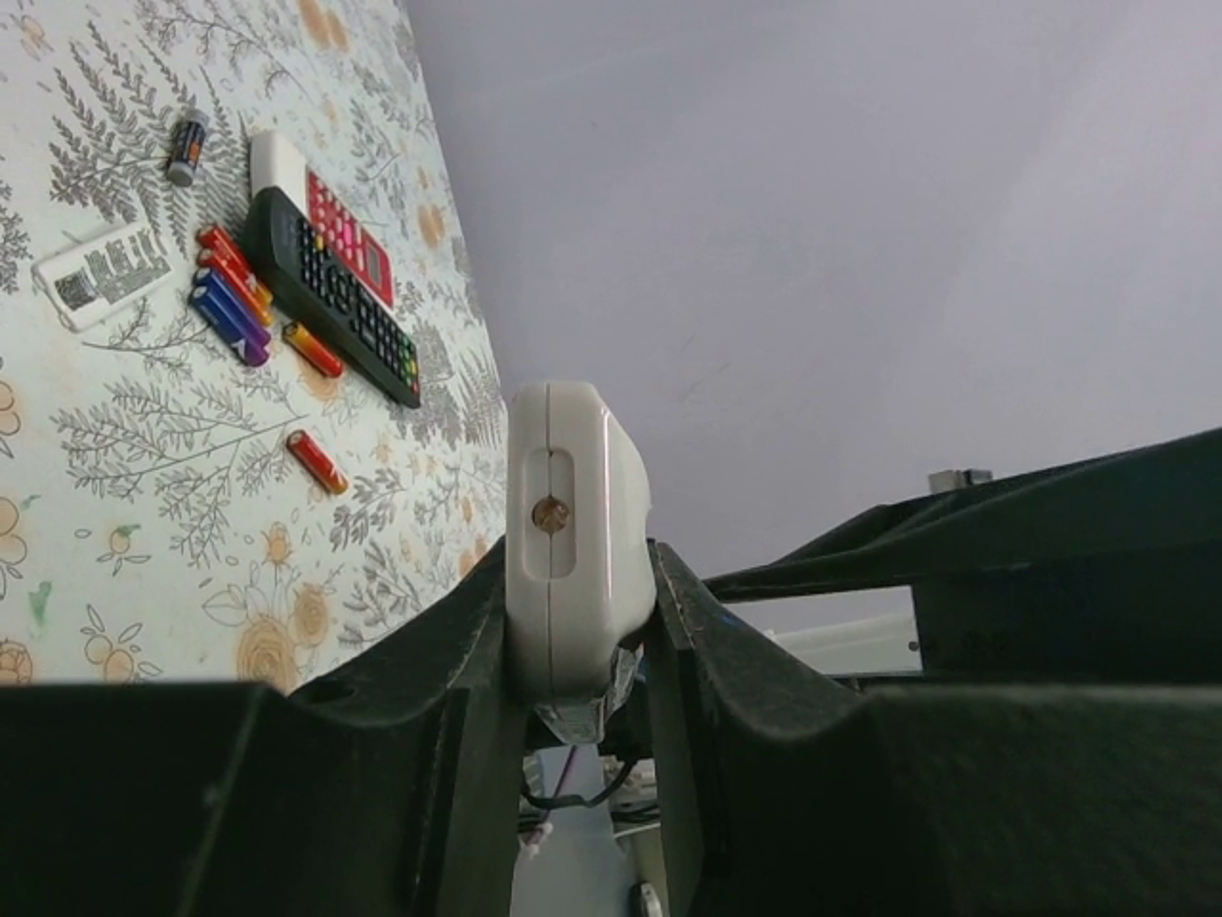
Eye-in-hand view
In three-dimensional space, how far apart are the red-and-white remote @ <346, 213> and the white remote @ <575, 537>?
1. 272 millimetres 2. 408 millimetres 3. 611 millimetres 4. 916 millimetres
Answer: 2
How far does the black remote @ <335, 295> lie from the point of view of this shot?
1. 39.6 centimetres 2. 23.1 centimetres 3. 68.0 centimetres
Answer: 1
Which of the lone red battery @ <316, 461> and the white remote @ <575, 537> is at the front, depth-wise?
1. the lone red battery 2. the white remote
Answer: 2
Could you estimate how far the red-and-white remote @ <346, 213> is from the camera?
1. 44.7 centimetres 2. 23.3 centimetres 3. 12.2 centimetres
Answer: 1
